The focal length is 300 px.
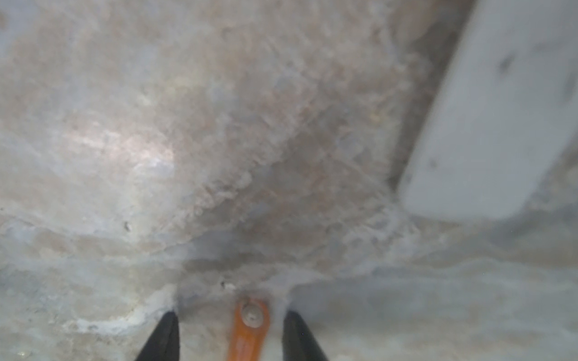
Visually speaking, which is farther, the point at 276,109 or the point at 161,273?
the point at 161,273

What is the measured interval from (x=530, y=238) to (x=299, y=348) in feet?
0.200

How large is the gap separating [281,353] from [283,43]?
0.094m

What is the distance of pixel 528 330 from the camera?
10.3 cm

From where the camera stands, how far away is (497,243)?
85mm

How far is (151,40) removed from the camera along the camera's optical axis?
0.054m

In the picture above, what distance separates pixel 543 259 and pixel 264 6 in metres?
0.087

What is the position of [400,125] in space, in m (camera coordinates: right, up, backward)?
(0.022, 0.011, -0.068)

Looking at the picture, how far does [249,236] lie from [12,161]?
64 millimetres

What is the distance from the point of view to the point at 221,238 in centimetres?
8.1

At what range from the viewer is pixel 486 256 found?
0.287 feet

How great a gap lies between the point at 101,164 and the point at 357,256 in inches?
2.72

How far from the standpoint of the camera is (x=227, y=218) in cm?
7.8

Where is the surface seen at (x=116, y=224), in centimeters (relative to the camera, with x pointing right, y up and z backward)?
(-4.8, -1.1, -7.7)

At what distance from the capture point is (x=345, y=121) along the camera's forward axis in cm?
6.6

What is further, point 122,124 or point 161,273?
point 161,273

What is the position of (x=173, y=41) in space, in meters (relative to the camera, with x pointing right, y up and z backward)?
(-0.023, 0.026, -0.055)

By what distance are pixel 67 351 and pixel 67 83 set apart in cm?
10.3

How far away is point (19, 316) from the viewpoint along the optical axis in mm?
97

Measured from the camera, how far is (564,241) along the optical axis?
0.086 m

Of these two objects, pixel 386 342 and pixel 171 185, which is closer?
pixel 171 185
